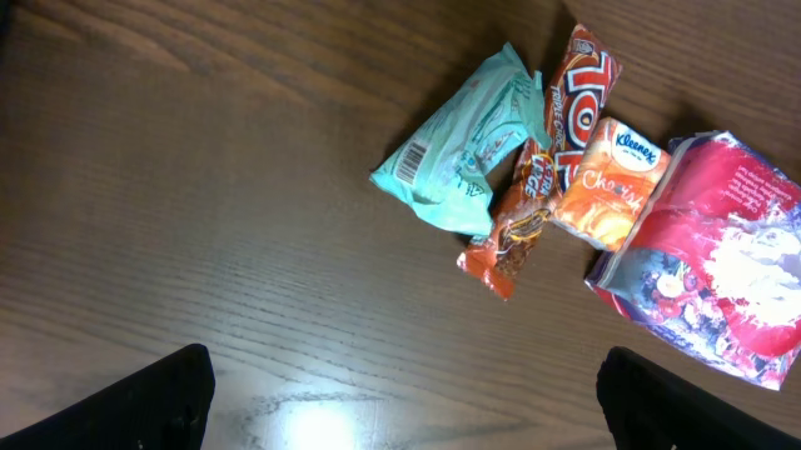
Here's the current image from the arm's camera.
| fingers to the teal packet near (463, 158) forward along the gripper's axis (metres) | 0.15 |
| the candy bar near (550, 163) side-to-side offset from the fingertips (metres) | right by 0.09 |
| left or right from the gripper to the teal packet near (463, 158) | right |
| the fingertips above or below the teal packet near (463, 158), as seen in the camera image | below |
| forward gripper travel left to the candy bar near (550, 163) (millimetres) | 168 |
